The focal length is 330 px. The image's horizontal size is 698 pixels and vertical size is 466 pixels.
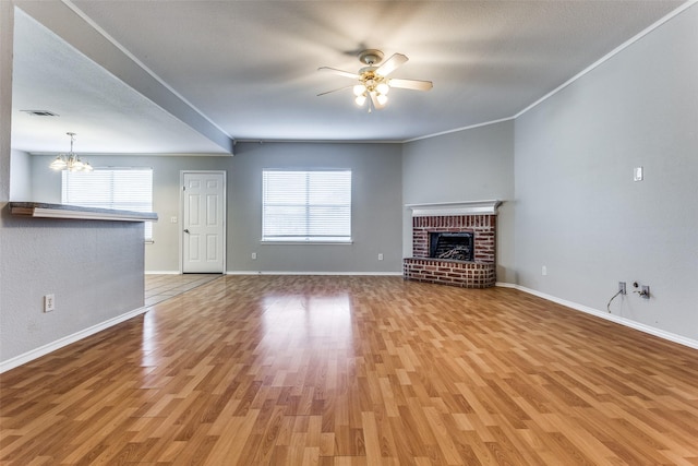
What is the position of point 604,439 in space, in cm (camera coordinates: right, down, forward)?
(108, 87, 138)

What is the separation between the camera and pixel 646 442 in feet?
4.49

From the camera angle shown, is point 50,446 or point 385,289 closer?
point 50,446

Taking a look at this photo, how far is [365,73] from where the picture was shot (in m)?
3.13

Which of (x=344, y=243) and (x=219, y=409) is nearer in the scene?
(x=219, y=409)

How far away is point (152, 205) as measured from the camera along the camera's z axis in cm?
643

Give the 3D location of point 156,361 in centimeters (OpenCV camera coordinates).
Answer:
(-131, 88, 223)

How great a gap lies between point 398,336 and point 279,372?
1.07 m

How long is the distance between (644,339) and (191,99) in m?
5.42

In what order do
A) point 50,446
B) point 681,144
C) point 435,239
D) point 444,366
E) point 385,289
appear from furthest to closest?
point 435,239 > point 385,289 > point 681,144 > point 444,366 > point 50,446

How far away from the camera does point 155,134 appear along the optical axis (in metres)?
5.00

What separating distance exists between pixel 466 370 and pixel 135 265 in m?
3.37

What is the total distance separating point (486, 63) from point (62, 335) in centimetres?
448

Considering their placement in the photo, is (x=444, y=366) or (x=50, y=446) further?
(x=444, y=366)

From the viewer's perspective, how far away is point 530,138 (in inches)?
183

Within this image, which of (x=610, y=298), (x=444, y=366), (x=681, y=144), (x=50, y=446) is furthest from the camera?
(x=610, y=298)

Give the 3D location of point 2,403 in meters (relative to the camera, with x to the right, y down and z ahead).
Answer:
(-1.76, 0.86, 1.67)

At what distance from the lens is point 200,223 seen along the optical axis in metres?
6.38

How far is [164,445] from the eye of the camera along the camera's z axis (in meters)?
1.35

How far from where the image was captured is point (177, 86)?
3.90 meters

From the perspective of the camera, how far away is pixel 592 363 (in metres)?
2.17

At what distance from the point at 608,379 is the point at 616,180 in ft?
7.03

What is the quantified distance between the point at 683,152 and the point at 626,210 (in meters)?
0.65
